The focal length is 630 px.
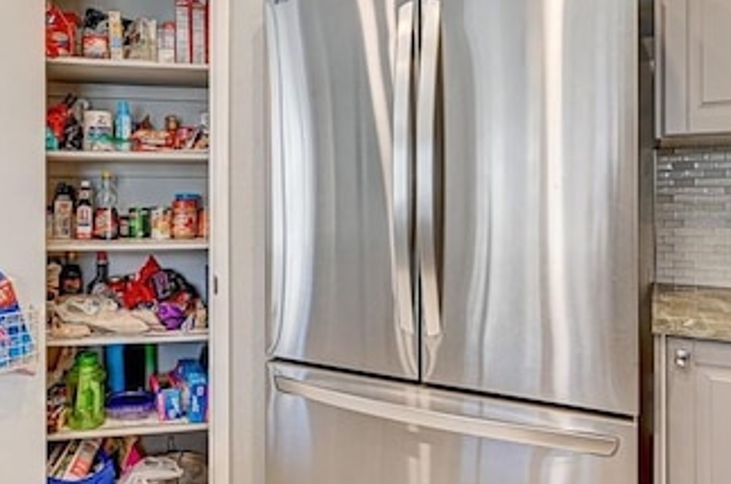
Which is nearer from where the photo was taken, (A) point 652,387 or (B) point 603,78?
(B) point 603,78

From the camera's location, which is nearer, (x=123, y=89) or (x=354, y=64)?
(x=354, y=64)

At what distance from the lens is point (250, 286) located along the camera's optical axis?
6.57 ft

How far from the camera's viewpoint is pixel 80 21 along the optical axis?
2.09 m

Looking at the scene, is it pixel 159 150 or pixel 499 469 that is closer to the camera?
pixel 499 469

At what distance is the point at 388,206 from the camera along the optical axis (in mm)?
1684

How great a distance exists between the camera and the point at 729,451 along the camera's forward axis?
1590 millimetres

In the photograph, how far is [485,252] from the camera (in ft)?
5.32

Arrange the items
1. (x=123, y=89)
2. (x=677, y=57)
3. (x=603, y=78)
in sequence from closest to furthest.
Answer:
(x=603, y=78)
(x=677, y=57)
(x=123, y=89)

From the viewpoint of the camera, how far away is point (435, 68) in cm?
161

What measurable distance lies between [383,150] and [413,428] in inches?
28.5

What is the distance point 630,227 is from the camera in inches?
60.0

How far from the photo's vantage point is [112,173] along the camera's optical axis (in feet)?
7.37

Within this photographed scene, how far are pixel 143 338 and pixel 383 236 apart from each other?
0.90 m

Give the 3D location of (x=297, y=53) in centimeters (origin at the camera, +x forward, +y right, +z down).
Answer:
(176, -20, -54)

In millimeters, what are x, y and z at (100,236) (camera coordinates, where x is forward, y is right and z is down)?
(2067, -919, -19)

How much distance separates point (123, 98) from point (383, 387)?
142 centimetres

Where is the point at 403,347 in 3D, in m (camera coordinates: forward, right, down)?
(1.71, 0.08, 0.27)

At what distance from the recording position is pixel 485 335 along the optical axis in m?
1.64

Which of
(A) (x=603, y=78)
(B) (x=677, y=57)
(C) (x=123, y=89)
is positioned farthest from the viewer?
(C) (x=123, y=89)

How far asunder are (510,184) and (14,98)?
4.31 ft

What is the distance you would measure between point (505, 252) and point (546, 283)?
0.11 m

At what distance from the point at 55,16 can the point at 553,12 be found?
4.84 ft
